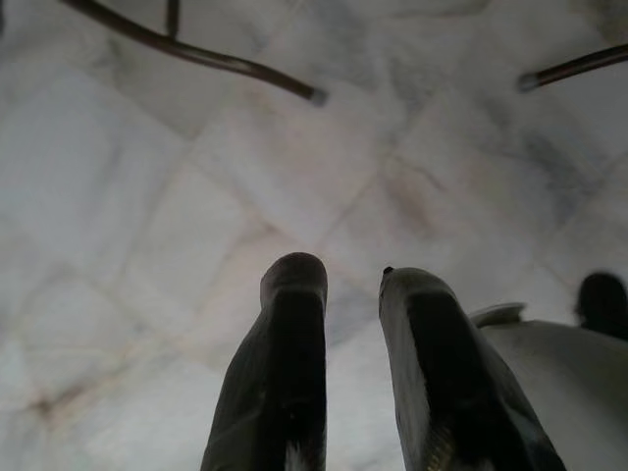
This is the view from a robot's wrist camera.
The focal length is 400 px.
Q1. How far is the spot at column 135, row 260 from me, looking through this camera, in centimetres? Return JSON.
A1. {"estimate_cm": 67.5}

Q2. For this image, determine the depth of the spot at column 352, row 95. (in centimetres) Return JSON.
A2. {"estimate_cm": 64.3}

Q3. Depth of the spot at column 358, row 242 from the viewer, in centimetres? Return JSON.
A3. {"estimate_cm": 63.6}

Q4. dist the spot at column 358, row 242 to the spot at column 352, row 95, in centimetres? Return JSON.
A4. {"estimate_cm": 23.8}

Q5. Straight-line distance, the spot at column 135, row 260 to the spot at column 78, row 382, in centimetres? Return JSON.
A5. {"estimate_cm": 23.4}

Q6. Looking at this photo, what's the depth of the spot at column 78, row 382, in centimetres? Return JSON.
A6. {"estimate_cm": 68.0}

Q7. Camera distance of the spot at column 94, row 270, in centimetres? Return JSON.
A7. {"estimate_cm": 68.8}

